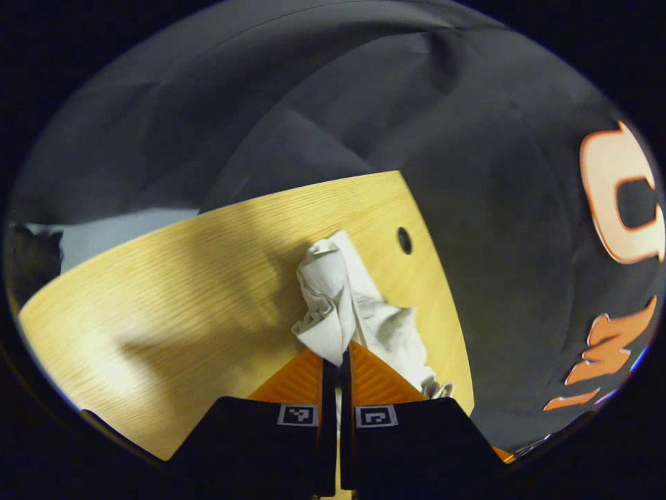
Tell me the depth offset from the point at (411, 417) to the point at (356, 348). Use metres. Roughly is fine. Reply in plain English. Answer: 0.07 m farther.
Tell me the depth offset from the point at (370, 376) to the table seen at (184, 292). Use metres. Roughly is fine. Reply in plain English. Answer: 0.04 m farther.
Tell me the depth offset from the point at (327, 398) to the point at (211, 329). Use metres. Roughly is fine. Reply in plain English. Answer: 0.06 m farther.
